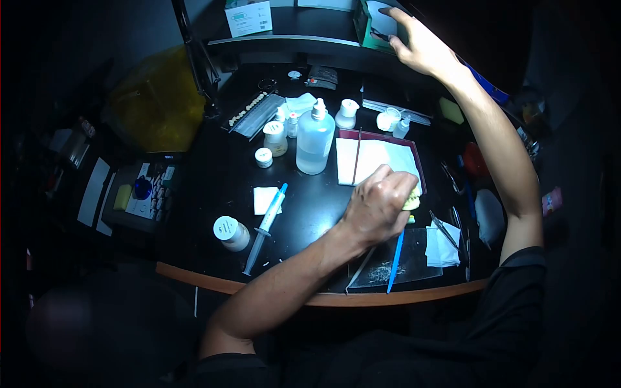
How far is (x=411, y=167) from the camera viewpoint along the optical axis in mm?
401

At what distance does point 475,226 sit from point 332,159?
0.393 m

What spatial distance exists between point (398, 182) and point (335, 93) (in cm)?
37.4

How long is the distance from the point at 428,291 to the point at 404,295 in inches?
2.23

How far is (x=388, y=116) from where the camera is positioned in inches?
16.19

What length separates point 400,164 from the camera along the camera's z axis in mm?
400

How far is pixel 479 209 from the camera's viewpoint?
14.30 inches

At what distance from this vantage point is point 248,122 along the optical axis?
0.395 m

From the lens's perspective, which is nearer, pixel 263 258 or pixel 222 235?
pixel 222 235

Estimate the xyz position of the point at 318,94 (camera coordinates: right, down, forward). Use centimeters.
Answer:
(2.0, -28.8, 48.4)

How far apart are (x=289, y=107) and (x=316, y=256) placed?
14.63 inches

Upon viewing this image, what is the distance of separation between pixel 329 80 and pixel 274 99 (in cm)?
17.9

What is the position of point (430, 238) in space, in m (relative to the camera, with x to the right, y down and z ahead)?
(0.240, 0.076, 0.342)

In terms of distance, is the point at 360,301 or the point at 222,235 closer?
the point at 222,235

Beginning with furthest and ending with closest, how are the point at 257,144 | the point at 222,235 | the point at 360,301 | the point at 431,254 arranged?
the point at 257,144 → the point at 431,254 → the point at 360,301 → the point at 222,235

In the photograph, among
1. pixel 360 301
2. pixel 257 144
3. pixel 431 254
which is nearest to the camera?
pixel 360 301

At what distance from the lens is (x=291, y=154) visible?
405 millimetres

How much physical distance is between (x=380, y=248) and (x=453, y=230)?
18.7 centimetres

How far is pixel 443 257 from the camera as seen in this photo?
12.79 inches

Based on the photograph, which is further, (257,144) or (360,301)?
(257,144)

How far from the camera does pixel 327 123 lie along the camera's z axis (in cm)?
29.4

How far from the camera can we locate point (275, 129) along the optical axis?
1.146 feet

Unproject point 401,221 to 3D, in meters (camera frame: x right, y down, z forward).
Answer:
(0.132, 0.031, 0.269)
